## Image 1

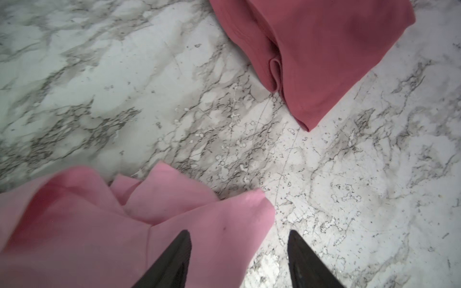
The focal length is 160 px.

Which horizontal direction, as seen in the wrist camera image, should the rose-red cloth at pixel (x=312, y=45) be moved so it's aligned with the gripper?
Left
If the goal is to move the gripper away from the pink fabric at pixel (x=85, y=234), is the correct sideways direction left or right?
Right
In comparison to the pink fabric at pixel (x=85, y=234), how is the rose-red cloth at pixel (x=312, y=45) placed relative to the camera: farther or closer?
Farther
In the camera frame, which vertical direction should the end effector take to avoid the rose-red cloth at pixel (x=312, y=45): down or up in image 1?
Down
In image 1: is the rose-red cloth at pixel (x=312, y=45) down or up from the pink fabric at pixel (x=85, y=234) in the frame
Up
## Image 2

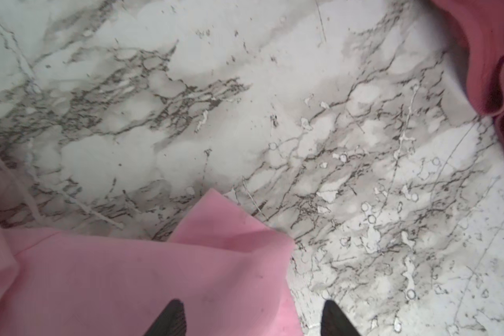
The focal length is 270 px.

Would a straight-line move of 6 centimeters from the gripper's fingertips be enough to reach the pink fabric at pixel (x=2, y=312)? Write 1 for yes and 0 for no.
0
